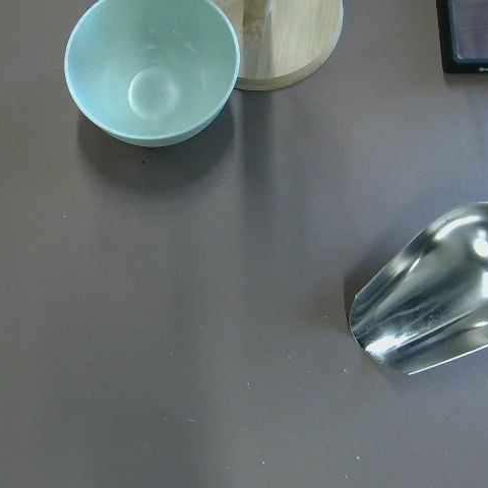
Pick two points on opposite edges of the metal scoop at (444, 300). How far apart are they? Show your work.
Physical span ≈ 9.3 cm
Edge pixels: (419, 233), (465, 354)
Span in pixels = √((465 - 419)² + (354 - 233)²) = 129 px
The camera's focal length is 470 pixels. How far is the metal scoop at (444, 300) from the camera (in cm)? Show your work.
Depth = focal length · physical span / span in pixels = 470 · 9.3 / 129 = 33.9 cm
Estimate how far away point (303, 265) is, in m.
0.38
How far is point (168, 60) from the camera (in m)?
0.41
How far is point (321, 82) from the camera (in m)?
0.41
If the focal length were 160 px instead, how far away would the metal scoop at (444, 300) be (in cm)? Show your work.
Depth = focal length · physical span / span in pixels = 160 · 9.3 / 129 = 11.5 cm
